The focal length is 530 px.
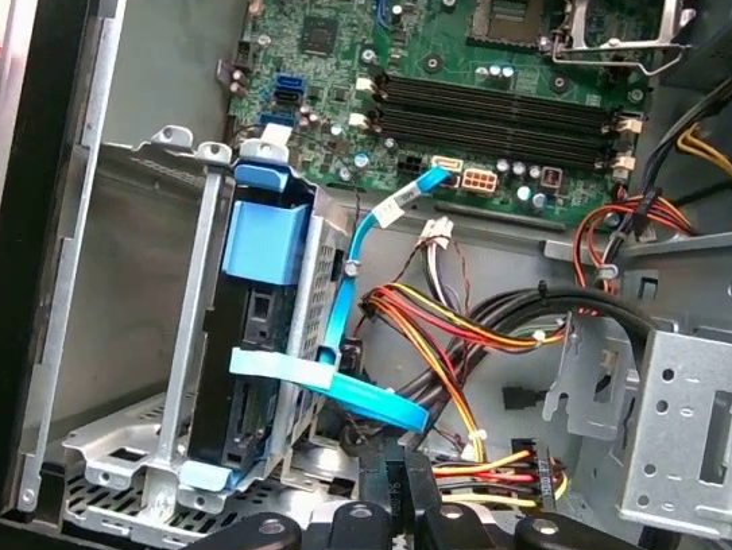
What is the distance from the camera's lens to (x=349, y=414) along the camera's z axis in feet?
0.873

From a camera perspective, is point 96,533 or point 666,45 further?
point 666,45

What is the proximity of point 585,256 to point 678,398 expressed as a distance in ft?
0.498

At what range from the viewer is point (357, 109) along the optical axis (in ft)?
1.047

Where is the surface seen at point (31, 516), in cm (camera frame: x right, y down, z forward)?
(-11.4, 8.2, 18.0)

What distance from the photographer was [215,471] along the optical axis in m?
0.181

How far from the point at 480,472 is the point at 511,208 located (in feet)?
0.605

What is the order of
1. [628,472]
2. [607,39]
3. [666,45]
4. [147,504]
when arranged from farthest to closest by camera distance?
1. [607,39]
2. [666,45]
3. [147,504]
4. [628,472]

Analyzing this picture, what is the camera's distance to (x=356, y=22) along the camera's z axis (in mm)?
320

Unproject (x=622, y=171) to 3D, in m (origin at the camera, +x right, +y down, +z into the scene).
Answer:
(0.145, -0.059, 0.300)

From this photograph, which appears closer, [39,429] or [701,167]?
[39,429]

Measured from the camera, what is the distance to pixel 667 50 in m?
0.278

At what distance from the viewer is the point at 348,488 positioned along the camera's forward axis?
252 mm

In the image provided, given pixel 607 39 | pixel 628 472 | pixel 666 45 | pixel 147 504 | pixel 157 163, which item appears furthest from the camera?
pixel 607 39

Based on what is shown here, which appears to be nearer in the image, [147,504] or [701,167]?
[147,504]

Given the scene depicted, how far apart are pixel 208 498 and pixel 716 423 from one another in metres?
0.167

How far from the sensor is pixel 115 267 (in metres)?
0.246

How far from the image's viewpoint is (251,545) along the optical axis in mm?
94

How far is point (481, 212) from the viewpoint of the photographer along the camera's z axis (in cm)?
31.8

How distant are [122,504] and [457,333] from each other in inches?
6.22

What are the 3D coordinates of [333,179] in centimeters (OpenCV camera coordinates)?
(-2.0, -5.8, 32.3)

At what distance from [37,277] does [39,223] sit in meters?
0.018

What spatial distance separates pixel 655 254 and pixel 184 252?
25.3 cm
